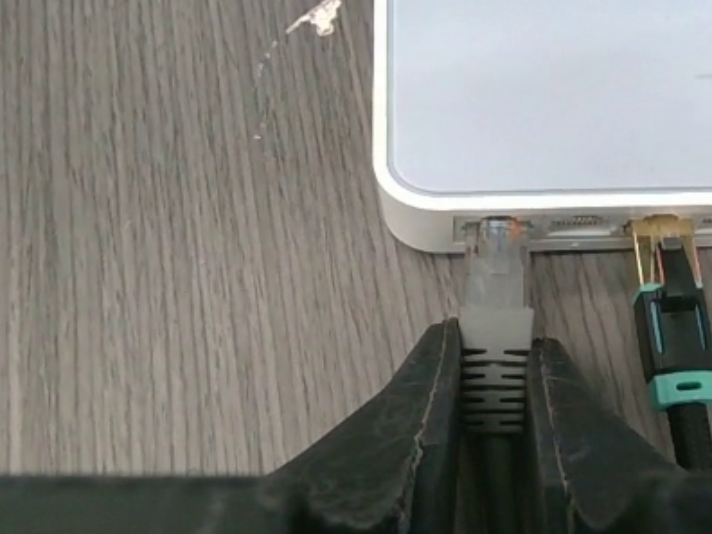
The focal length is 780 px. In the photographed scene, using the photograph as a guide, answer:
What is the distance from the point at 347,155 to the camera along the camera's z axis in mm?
173

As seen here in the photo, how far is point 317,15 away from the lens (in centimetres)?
18.6

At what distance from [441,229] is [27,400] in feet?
0.29

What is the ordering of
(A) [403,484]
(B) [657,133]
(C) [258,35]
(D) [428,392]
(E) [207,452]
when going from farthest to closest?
1. (C) [258,35]
2. (E) [207,452]
3. (B) [657,133]
4. (D) [428,392]
5. (A) [403,484]

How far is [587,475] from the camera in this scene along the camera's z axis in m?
0.08

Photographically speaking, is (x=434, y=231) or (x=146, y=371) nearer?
(x=434, y=231)

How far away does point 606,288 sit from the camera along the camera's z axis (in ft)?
0.50

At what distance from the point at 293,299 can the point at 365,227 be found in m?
0.02

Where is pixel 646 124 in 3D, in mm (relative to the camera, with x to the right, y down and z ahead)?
(52, -26, 133)

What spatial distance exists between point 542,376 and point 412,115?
0.05m

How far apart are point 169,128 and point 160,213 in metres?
0.02

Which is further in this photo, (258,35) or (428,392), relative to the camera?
(258,35)

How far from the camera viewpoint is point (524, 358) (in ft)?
0.43

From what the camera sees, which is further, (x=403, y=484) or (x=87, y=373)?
(x=87, y=373)

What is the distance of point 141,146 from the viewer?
18.2 cm

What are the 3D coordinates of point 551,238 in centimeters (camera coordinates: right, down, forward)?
(3.7, -0.5, 14.4)

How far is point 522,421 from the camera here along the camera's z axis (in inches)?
5.10

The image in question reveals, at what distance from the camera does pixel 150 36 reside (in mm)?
191

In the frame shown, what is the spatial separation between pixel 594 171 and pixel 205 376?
3.36 inches

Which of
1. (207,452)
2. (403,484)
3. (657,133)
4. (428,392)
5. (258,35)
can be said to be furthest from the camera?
(258,35)

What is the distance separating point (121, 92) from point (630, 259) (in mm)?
119

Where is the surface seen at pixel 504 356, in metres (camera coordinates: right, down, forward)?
(0.026, 0.015, 0.132)

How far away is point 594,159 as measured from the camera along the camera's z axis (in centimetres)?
13.2
